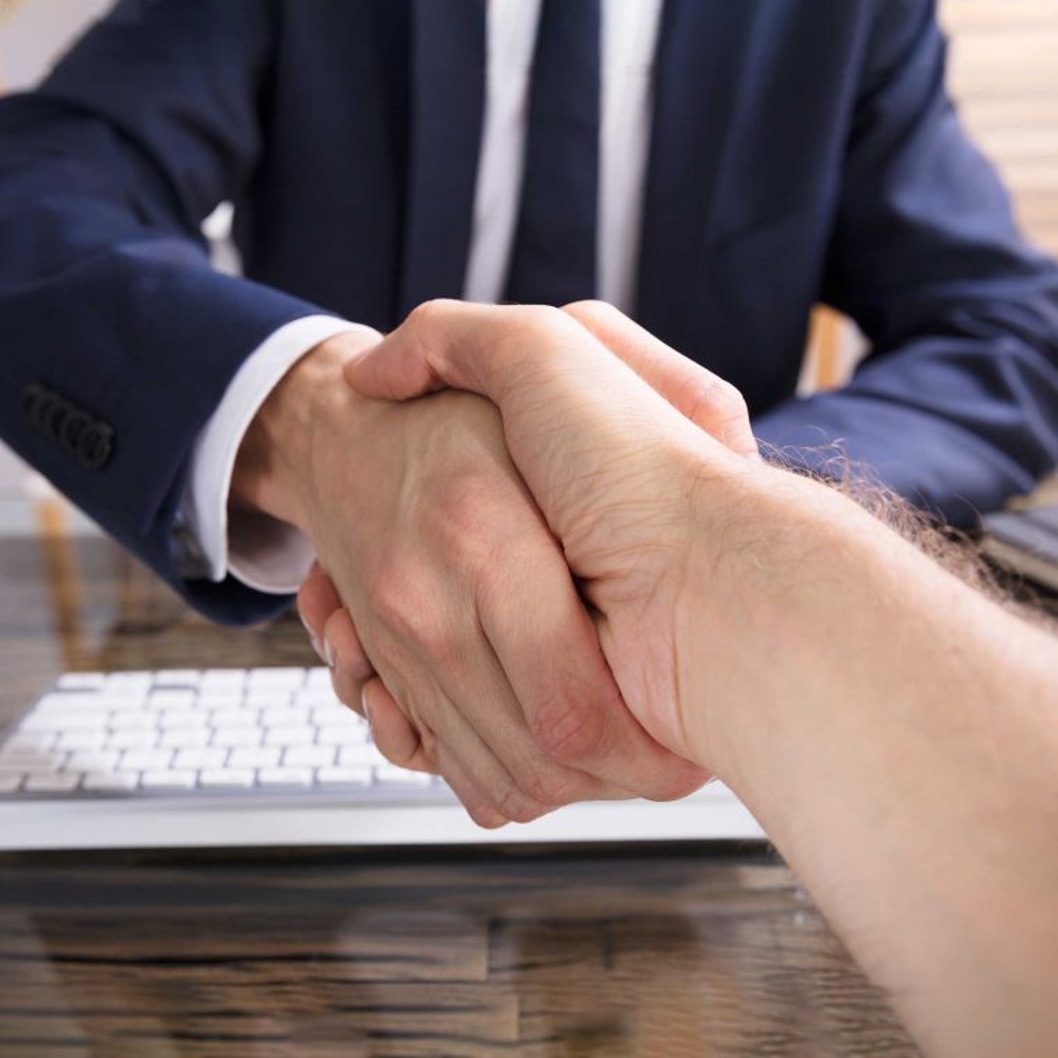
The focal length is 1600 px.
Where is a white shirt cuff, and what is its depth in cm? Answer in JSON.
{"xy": [215, 467], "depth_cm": 49.0}
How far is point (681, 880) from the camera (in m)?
0.398
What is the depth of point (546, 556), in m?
0.396
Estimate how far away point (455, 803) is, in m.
0.419
